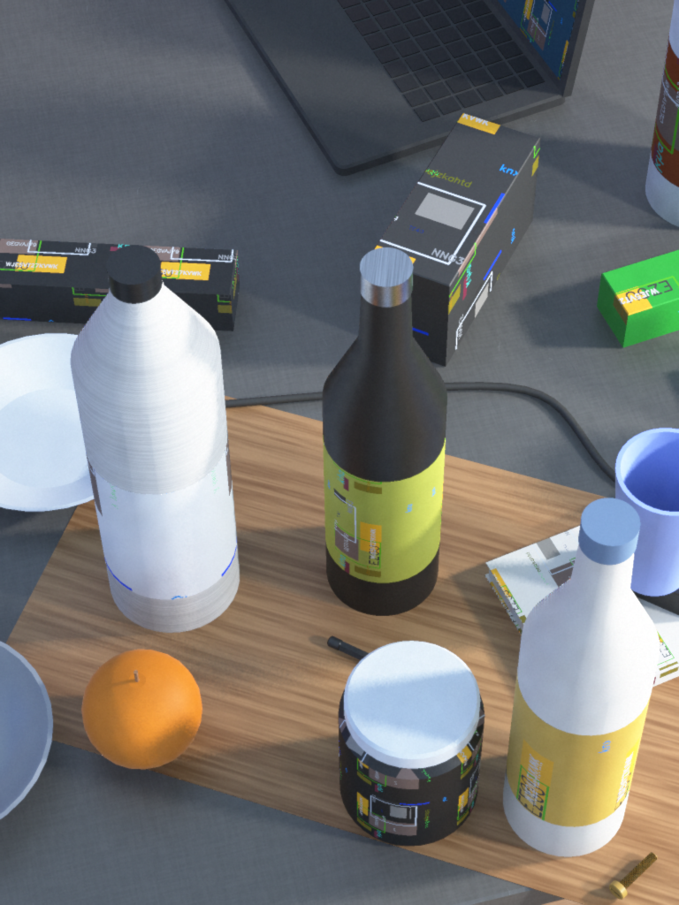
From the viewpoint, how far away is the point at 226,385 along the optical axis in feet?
4.815

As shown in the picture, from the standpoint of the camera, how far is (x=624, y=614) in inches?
42.04

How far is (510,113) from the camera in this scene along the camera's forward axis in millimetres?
1624

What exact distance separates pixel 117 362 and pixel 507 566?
0.340m

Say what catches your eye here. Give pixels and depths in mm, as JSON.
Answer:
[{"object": "jar", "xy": [410, 743], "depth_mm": 1160}, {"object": "bolt", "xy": [631, 877], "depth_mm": 1220}]

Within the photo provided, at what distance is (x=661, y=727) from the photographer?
1291 millimetres

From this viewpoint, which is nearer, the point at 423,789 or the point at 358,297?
the point at 423,789

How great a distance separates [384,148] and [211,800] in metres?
0.581

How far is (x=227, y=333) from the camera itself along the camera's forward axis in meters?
1.498

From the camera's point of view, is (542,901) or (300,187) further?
(300,187)

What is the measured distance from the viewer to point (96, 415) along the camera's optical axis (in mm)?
1170

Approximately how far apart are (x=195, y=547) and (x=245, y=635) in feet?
0.312

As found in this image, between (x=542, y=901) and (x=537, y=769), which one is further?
(x=542, y=901)

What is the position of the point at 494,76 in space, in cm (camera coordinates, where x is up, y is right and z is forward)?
(30.7, 12.7, 164.7)

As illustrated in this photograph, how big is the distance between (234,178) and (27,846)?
1.935ft

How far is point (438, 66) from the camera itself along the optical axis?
165.5cm

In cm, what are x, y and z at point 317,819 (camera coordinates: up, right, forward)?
(-22.8, -1.3, 125.4)

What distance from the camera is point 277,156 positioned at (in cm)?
161.1
